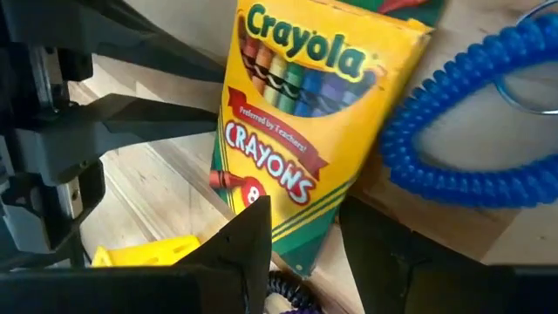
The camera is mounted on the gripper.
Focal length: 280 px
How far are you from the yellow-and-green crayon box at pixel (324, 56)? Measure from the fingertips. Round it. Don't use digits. five centimetres
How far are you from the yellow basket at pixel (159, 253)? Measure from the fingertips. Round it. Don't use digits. eleven centimetres
